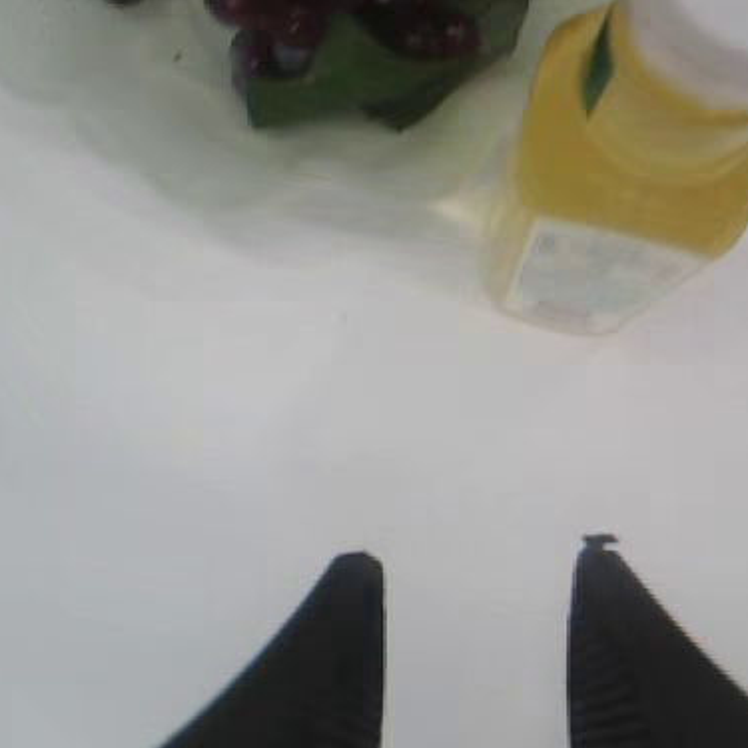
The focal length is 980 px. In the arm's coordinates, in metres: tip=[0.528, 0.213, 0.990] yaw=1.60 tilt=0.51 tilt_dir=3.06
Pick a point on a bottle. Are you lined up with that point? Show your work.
Bottle: at (665, 92)
Spot straight below the gripper: (427, 542)
Offset right in the image: about 0.037 m
Offset up in the image: about 0.088 m
Image right, in the arm's axes = (cos(yaw), sin(yaw)) = (cos(1.60), sin(1.60)) = (-0.029, 1.000)
Image up, in the arm's axes = (-sin(yaw), cos(yaw)) = (-1.000, -0.029)
Move = offset right * image right + offset up * image up = 0.037 * (-0.029, 1.000) + 0.088 * (-1.000, -0.029) = (-0.089, 0.034) m
Goal = tip + move = (0.528, 0.213) + (-0.089, 0.034) = (0.439, 0.247) m
Distance to move = sqrt((-0.089)^2 + 0.034^2) = 0.095 m
Lined up (within 0.02 m)? 0.095 >= 0.02, so no
